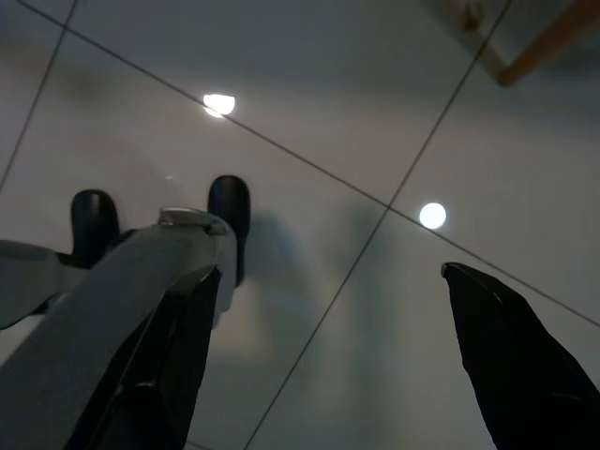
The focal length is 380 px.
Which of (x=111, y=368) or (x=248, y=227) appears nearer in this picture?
(x=111, y=368)

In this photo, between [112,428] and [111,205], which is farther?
[111,205]

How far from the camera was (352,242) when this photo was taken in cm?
62.0

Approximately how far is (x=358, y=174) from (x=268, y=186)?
14.6 cm

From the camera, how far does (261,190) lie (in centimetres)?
60.4

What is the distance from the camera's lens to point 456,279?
0.350ft

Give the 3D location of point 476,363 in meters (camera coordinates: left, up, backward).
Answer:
(-0.043, -0.035, -0.092)

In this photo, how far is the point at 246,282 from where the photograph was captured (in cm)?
61.8

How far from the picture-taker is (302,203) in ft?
2.005

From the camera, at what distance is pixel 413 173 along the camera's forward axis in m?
0.602

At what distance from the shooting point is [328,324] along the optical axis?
63.2 cm

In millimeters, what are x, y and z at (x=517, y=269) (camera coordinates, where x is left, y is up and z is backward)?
(-365, -82, -630)

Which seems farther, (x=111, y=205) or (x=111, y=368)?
(x=111, y=205)

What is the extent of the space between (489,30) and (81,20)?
24.67 inches

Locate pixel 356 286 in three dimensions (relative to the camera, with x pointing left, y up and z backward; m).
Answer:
(-0.096, -0.108, -0.626)

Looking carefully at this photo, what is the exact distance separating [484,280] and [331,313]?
1.808 feet

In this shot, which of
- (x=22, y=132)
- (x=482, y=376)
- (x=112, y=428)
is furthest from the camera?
(x=22, y=132)

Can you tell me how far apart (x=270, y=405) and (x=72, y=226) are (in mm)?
440

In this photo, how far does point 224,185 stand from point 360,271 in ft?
0.852

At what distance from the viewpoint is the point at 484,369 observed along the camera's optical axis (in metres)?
0.088

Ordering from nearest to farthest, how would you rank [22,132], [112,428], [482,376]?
[112,428]
[482,376]
[22,132]

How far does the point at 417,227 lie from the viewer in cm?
62.2

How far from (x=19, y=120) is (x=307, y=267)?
0.499 meters
